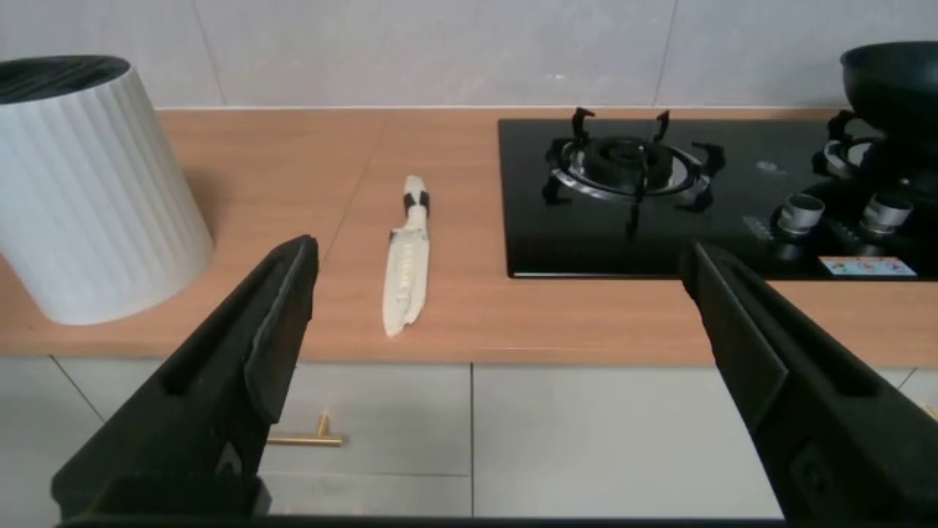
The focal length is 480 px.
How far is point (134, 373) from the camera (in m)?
0.485
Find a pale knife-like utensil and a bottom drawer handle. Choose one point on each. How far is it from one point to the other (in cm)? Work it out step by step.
Pale knife-like utensil: at (408, 251), depth ≈ 48.5 cm
Bottom drawer handle: at (308, 439), depth ≈ 53.3 cm
Gap across the image ≈ 23.9 cm
Depth gap = 53.3 − 48.5 = 4.8 cm
Straight-line distance = √(gap across the image² + depth gap²) = √(23.9² + 4.8²) = 24.4 cm
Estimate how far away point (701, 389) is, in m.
0.452
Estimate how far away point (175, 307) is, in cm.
45.1
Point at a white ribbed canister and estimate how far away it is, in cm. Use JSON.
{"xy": [106, 241], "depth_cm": 40.8}
